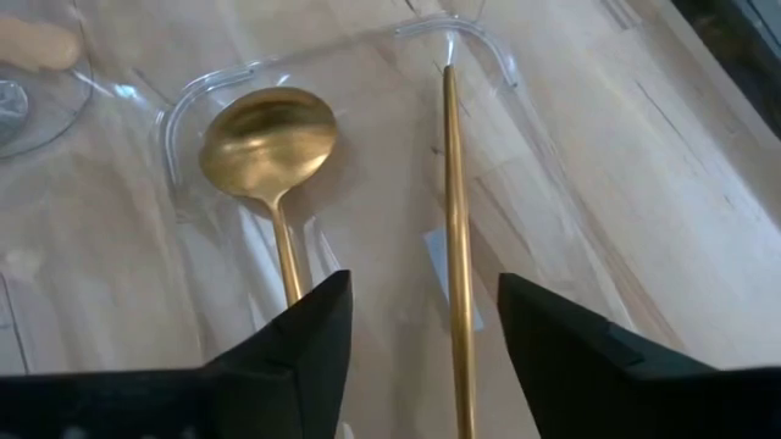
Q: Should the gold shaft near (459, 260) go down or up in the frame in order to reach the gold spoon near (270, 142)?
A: up
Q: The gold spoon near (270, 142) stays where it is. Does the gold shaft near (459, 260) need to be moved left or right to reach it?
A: left
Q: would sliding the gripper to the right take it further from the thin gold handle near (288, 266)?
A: yep
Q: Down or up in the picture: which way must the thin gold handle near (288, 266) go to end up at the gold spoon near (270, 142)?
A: up
